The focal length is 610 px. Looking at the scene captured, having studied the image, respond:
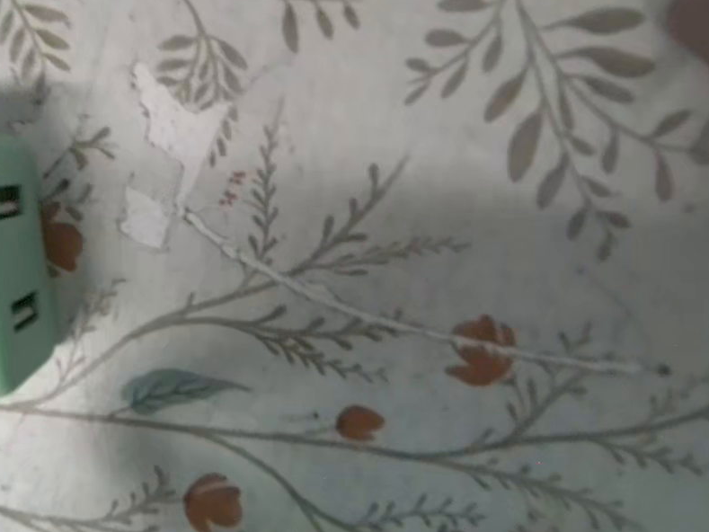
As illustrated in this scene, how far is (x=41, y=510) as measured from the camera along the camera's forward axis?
11.4 centimetres

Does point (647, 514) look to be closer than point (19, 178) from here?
No

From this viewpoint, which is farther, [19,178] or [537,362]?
[537,362]

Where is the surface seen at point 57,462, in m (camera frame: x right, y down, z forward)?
(-0.059, 0.037, 0.113)

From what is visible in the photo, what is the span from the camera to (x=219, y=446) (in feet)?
0.378

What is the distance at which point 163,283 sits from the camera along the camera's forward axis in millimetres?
109

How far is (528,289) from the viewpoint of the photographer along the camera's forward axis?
0.116 metres

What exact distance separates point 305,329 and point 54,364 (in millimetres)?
49

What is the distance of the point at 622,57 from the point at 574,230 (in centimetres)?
2.8

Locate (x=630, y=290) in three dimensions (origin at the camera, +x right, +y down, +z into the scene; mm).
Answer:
(45, 3, 118)

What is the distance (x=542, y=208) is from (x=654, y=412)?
0.039 m

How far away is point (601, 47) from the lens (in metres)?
0.110

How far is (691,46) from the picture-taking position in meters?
0.109

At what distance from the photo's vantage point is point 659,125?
11.3 cm

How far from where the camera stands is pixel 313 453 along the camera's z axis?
11.7cm

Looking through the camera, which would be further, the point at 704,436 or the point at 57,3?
the point at 704,436

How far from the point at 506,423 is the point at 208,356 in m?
0.055

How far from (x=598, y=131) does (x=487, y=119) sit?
0.059 feet

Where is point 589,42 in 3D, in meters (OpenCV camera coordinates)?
(0.037, -0.035, 0.110)

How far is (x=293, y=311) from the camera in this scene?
11.2cm
